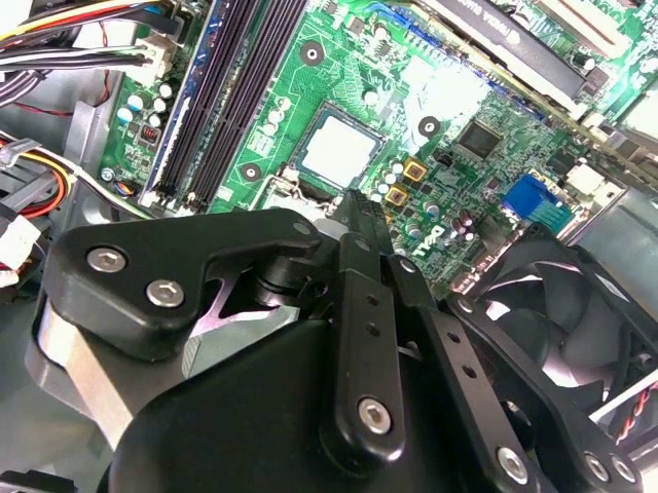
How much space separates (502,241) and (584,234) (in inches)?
1.61

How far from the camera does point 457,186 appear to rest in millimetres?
248

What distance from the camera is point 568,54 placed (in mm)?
206

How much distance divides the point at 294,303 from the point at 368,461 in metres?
0.058

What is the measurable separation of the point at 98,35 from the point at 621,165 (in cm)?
25.7

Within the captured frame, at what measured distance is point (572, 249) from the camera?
191 mm

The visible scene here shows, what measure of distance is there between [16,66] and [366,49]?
152 millimetres

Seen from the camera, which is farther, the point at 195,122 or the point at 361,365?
the point at 195,122

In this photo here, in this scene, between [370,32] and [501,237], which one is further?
[501,237]

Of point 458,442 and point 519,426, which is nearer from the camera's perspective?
point 458,442

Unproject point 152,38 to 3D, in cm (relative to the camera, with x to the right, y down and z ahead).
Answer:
(-8.2, -9.6, 18.7)

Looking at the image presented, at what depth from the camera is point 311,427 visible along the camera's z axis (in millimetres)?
64

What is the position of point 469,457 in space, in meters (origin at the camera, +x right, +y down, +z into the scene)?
(0.024, 0.036, 0.068)

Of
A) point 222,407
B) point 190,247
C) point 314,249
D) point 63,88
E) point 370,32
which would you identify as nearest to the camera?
point 222,407

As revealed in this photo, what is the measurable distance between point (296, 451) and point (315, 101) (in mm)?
194

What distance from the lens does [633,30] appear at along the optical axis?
0.201 m

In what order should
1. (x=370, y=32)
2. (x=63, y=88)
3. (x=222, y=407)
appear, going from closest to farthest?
(x=222, y=407), (x=370, y=32), (x=63, y=88)

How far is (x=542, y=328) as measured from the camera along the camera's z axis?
0.573ft

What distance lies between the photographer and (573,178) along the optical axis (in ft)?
0.714

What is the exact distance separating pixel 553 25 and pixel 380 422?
0.723 feet

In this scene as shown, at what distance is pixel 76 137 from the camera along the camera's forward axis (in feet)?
0.769

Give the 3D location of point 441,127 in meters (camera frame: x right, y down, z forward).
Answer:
(0.064, -0.066, 0.228)

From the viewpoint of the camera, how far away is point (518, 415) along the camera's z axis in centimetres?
9.9
